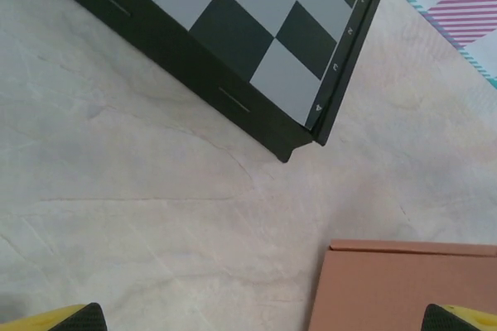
Do the gripper's fingertips sit more than 5 inches away from the checkerboard at pixel column 282, row 45, measured in a straight line?
[A] Yes
[B] No
A
i'm wondering: would 10 inches forward take the fingertips past the box at pixel column 271, row 62?
[A] Yes
[B] No
A
